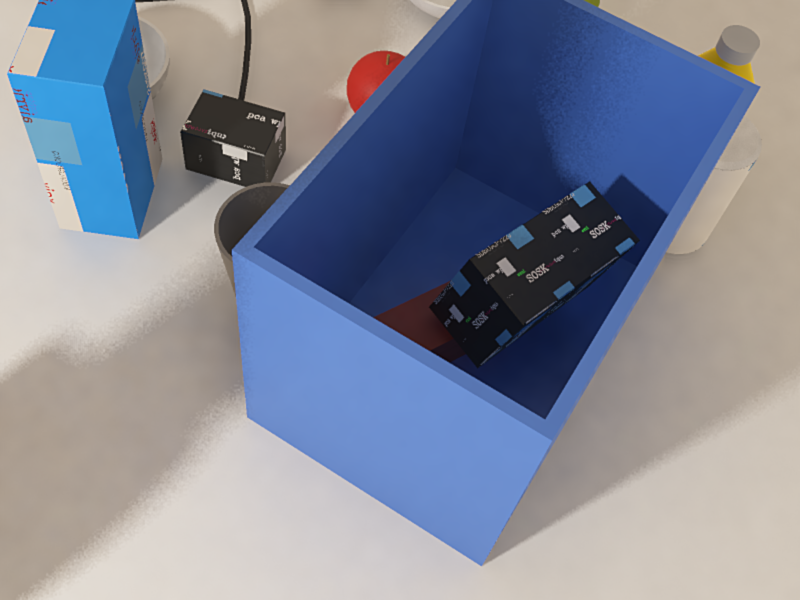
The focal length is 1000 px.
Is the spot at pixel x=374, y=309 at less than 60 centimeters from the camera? No
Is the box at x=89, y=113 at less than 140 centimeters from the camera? Yes
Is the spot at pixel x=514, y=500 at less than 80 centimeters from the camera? Yes
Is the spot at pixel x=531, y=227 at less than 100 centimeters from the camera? Yes
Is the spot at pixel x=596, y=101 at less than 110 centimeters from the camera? Yes
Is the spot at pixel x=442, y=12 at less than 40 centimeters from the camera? No
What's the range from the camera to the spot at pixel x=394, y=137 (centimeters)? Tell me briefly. Depth: 67.0 centimeters.
